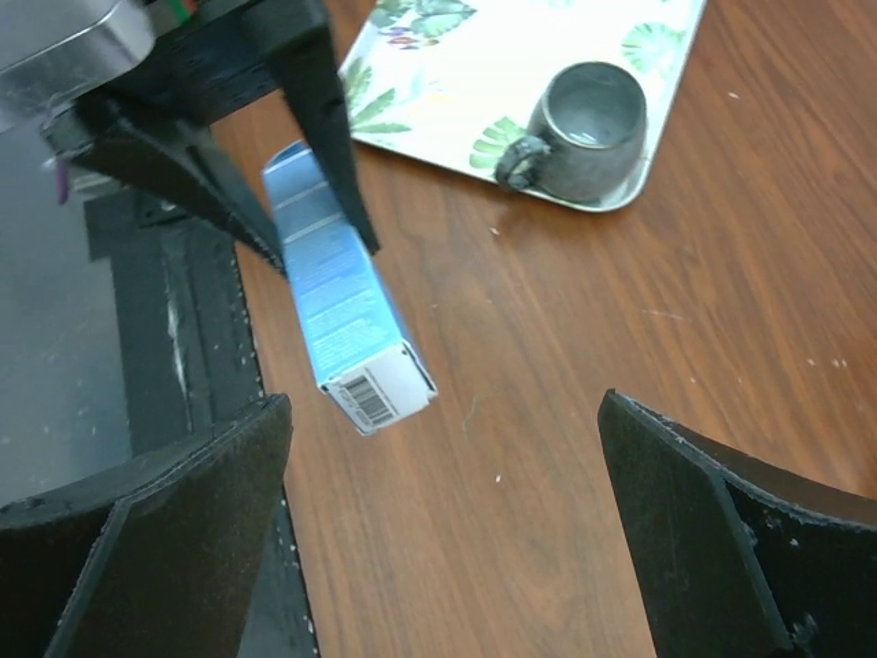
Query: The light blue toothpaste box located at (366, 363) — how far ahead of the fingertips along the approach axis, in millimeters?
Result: About 26 millimeters along the axis.
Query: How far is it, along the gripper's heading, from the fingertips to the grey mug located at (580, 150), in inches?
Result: Something like 11.1 inches.
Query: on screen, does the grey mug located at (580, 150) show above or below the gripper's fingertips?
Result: In the image, the grey mug located at (580, 150) is above the gripper's fingertips.
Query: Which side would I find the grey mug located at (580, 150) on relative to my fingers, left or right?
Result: Right!
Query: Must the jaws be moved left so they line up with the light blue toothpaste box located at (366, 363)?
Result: Yes.
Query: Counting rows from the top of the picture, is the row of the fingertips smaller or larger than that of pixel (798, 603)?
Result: The row number is smaller for the fingertips.
